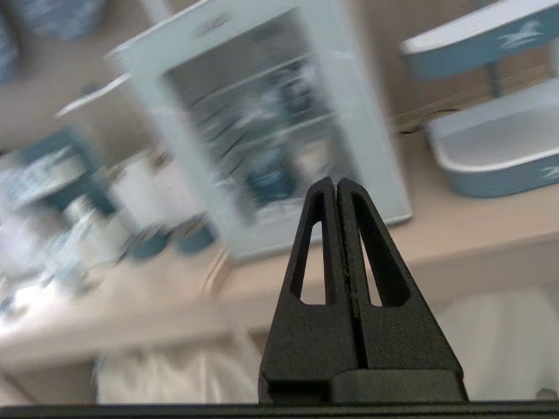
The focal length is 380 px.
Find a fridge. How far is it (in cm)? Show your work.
Pixel: (258, 92)
Endpoints: (166, 147), (380, 90)
Size in pixels = √((380 - 166)² + (147 - 90)²) = 221 px
True size ≈ 40.1 cm
Depth = focal length × true size / size in pixels = 380 × 40.1 / 221 = 69.0 cm
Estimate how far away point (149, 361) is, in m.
1.158
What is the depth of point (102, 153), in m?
1.100
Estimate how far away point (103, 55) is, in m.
1.290
